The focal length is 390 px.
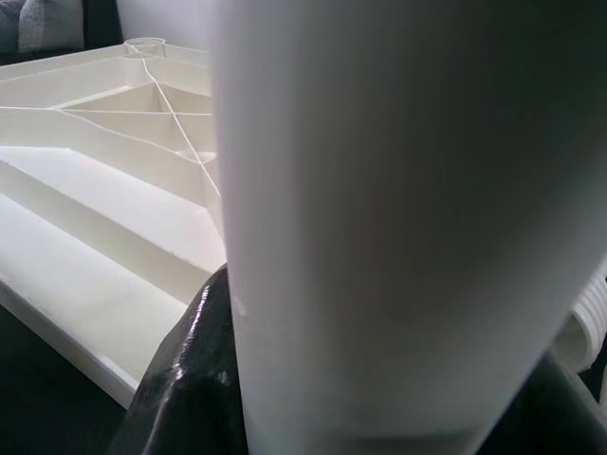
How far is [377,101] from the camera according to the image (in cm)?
4.5

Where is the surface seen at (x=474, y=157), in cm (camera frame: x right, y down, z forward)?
(2.0, -0.8, 4.6)

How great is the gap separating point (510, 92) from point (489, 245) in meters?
0.02

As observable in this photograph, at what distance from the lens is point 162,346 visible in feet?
0.21

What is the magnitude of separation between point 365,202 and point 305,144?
1.1cm

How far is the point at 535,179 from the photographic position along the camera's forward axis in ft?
0.16

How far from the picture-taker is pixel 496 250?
0.170 ft

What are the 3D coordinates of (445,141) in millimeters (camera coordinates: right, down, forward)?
(17, -10, 45)

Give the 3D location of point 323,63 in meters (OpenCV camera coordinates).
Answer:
(0.002, -0.019, 0.045)

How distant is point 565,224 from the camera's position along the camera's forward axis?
0.05 m

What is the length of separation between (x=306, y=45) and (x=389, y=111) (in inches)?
0.49

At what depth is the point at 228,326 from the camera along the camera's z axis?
62mm

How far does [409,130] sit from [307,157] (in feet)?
0.04

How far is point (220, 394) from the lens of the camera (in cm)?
5.7

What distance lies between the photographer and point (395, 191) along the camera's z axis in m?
0.05

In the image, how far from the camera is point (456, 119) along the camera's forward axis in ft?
0.14

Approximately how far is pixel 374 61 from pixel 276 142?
0.01m
